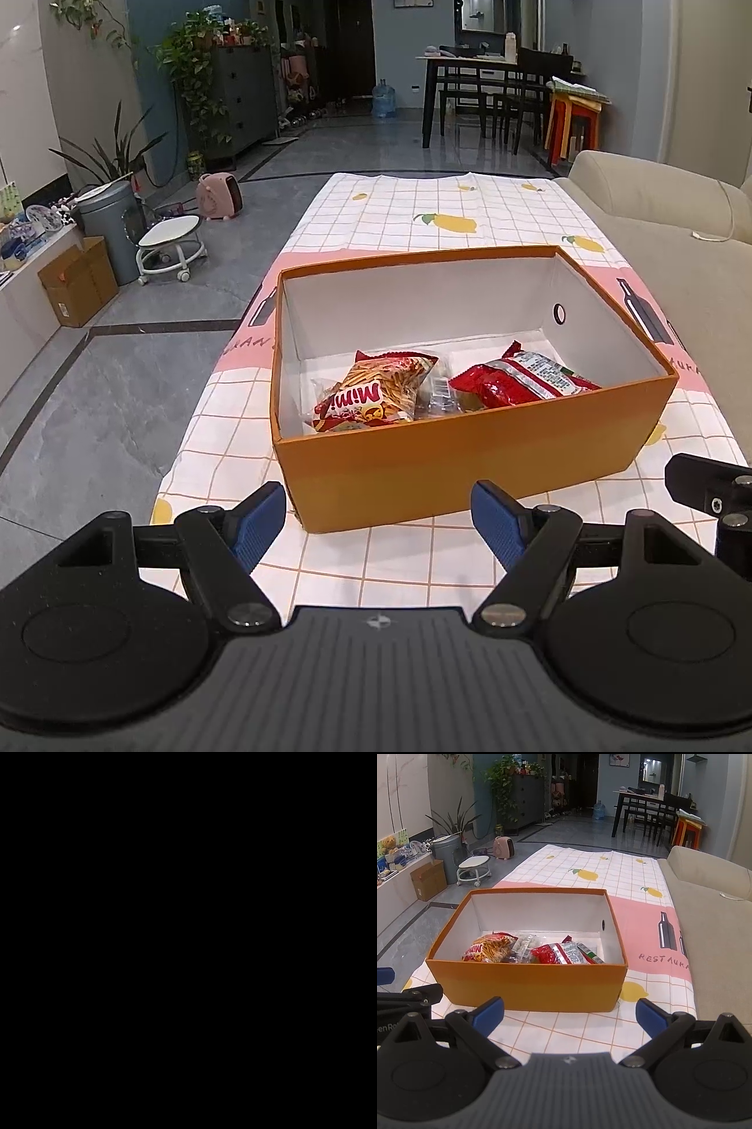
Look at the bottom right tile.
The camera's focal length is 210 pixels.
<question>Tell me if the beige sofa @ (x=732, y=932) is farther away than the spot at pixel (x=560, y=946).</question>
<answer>Yep</answer>
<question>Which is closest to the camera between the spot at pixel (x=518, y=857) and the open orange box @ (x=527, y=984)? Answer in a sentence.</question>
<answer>In the depth comparison of the spot at pixel (x=518, y=857) and the open orange box @ (x=527, y=984), the closer one is the open orange box @ (x=527, y=984).</answer>
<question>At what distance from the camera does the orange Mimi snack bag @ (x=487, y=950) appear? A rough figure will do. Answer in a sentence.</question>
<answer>The orange Mimi snack bag @ (x=487, y=950) lies at roughly 13 in from the camera.</answer>
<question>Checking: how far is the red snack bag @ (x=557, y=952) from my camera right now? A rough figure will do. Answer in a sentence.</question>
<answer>Along the camera's viewing axis, the red snack bag @ (x=557, y=952) is 15 in out.</answer>
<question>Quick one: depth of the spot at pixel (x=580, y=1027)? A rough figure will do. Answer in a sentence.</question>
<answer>From the lens, the spot at pixel (x=580, y=1027) is about 13 in away.</answer>
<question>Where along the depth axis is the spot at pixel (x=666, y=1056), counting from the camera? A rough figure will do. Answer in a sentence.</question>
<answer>As far as I can tell, the spot at pixel (x=666, y=1056) is 2 in from the camera.</answer>
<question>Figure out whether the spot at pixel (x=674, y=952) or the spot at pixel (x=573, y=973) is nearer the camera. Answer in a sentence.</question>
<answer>In this photo, of the spot at pixel (x=573, y=973) and the spot at pixel (x=674, y=952), the one closer to the camera is the spot at pixel (x=573, y=973).</answer>
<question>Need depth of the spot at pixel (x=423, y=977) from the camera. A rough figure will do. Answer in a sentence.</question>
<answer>The distance between the lens and the spot at pixel (x=423, y=977) is 15 in.</answer>
